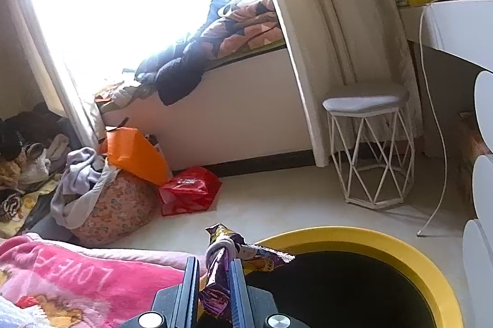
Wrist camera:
Can you tell whether the red bag at 192,192 is broader than 90 cm? (Y/N)
N.
Find the real distance, not the image one, between the red bag at 192,192 and the white stool at 364,101.
98.8 cm.
